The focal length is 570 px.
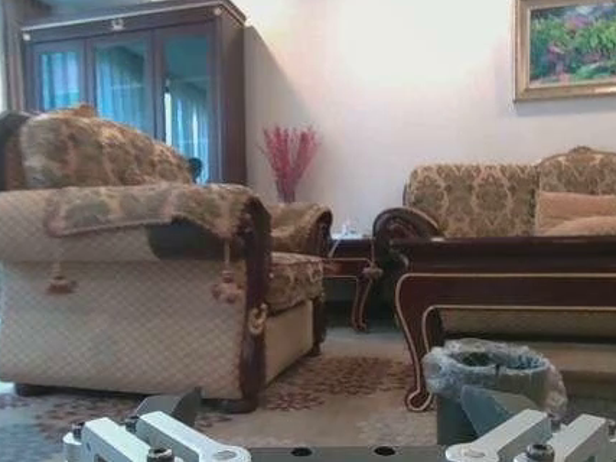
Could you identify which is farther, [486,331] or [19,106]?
[19,106]

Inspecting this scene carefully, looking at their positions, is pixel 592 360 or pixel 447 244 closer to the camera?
pixel 447 244

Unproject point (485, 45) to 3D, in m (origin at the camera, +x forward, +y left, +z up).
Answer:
(3.620, -1.103, 1.151)

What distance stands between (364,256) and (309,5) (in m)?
1.924

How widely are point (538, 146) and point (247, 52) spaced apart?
2.031 m

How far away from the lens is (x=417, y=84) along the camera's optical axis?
3718 millimetres

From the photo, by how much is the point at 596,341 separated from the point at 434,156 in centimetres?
152.9

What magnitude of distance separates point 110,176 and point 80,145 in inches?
6.00

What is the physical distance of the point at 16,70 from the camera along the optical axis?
4.041 m

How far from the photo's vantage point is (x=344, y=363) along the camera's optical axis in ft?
7.448

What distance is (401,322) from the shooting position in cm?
165.2

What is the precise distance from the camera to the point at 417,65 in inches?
146.54

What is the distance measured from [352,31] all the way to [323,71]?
31.7 centimetres

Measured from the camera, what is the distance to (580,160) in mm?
3259

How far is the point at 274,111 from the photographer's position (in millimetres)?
3960

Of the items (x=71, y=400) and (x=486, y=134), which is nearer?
(x=71, y=400)

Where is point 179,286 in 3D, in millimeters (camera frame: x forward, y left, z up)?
(1639, 373, -162)

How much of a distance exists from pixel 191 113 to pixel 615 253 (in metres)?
2.851

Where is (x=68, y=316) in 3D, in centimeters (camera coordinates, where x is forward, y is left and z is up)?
(173.7, 74.3, -26.7)

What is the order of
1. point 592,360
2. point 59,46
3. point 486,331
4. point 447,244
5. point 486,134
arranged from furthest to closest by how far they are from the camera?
point 59,46 → point 486,134 → point 486,331 → point 592,360 → point 447,244

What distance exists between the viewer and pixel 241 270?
1630mm

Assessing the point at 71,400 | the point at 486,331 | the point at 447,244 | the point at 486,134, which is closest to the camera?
the point at 447,244

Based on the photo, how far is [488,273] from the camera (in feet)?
5.202
